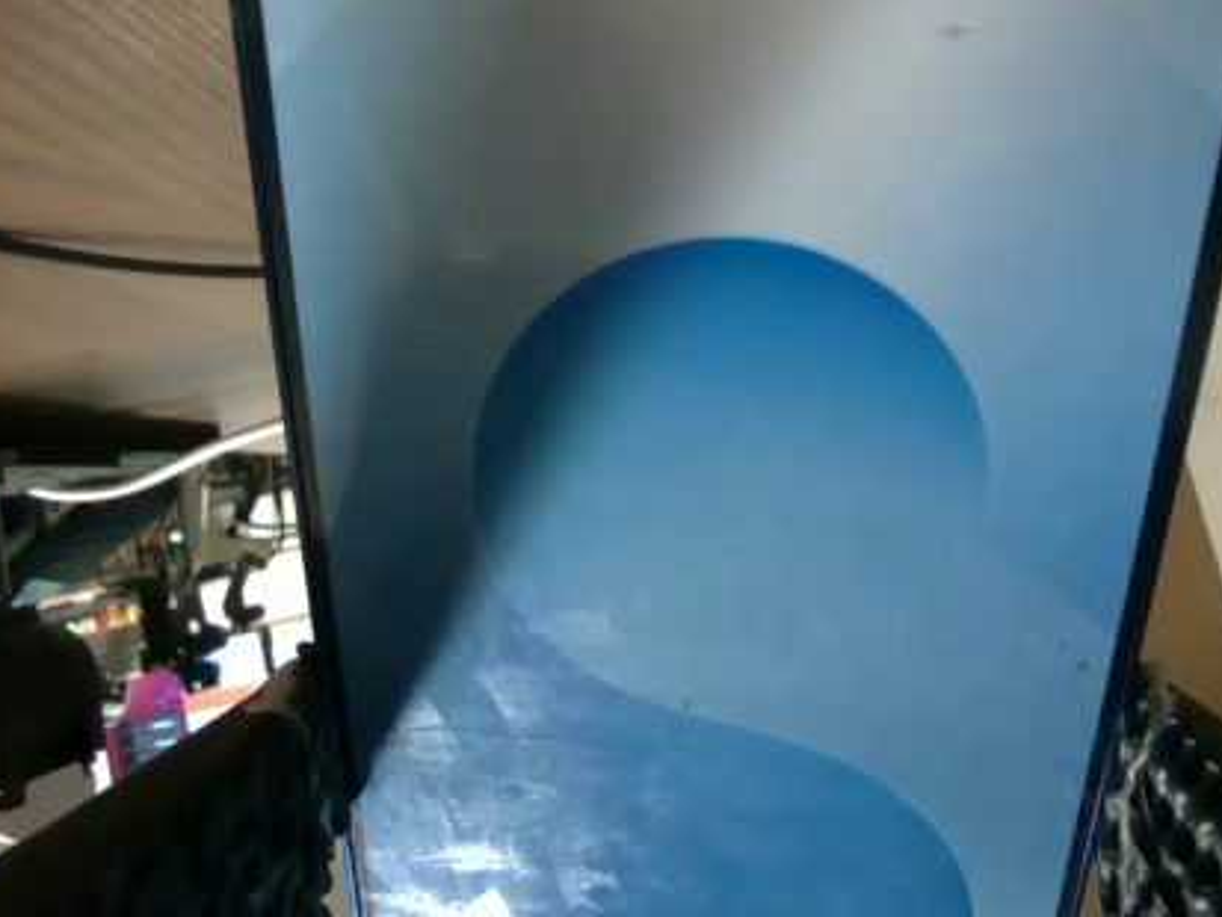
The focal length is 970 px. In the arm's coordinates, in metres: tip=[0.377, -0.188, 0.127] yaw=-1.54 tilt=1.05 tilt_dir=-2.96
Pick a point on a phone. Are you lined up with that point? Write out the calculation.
Phone: at (753, 134)
Spot straight below the gripper: (720, 726)
Error right in the picture: about 0.015 m
Error up in the picture: about 0.029 m
Picture right, in the arm's axes = (cos(yaw), sin(yaw)) = (cos(-1.54), sin(-1.54)) = (0.031, -1.000)
Picture up, in the arm's axes = (-sin(yaw), cos(yaw)) = (1.000, 0.031)
Move = error right * picture right + error up * picture up = 0.015 * (0.031, -1.000) + 0.029 * (1.000, 0.031) = (0.029, -0.014) m
Target = tip + move = (0.377, -0.188) + (0.029, -0.014) = (0.406, -0.202) m
Length of the move = sqrt(0.029^2 + (-0.014)^2) = 0.032 m
Lined up (within 0.02 m)? 0.032 >= 0.02, so no
